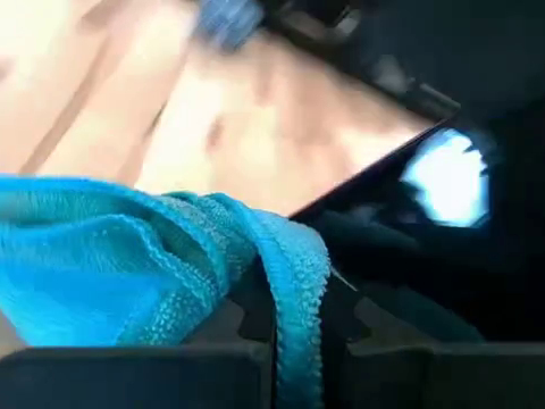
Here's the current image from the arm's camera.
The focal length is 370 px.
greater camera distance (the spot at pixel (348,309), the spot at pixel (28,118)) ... The spot at pixel (28,118).
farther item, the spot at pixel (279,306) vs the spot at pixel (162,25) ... The spot at pixel (162,25).
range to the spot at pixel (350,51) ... 0.519 m.
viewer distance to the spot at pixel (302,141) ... 0.325 m.
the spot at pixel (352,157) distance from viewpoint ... 0.351 m.
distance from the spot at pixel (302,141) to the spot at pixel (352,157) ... 0.056 m.
